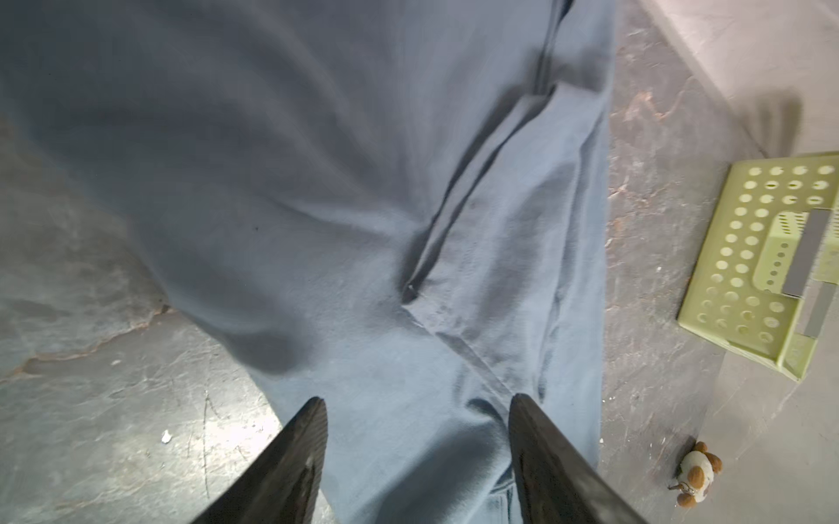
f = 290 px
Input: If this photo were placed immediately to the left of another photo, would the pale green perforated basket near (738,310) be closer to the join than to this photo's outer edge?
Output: yes
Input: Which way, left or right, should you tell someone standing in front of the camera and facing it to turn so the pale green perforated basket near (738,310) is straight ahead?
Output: left
